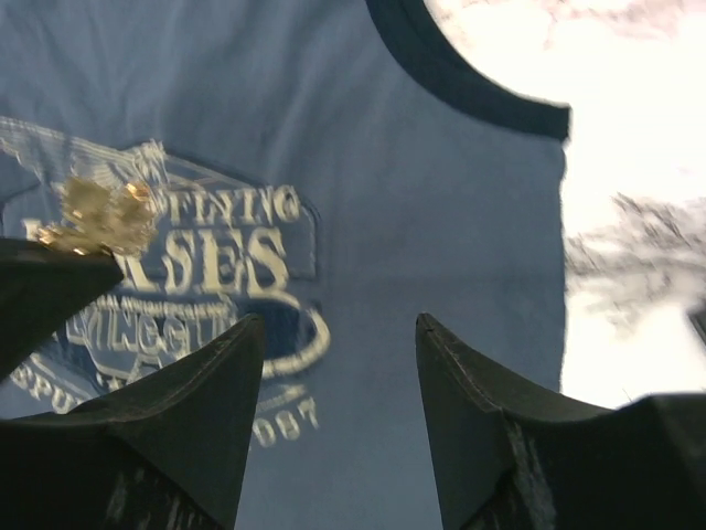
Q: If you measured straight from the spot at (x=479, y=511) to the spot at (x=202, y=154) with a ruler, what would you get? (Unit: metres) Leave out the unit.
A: 0.243
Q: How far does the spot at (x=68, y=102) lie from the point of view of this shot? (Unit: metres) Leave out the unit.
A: 0.275
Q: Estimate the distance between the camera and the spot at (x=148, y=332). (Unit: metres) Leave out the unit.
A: 0.282
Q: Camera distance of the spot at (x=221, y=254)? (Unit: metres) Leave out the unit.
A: 0.263
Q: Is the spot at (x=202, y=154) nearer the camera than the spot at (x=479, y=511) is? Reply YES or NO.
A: NO
